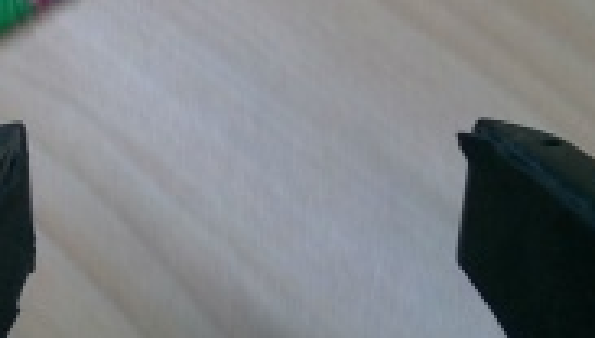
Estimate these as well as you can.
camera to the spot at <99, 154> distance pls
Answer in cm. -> 15.5 centimetres
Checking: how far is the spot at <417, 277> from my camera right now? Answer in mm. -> 156 millimetres
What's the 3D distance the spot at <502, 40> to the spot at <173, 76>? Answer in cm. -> 8.3 centimetres
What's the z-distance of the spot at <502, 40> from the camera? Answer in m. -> 0.185 metres
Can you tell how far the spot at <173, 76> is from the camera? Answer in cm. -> 16.6 centimetres
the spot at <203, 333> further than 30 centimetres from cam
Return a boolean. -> false
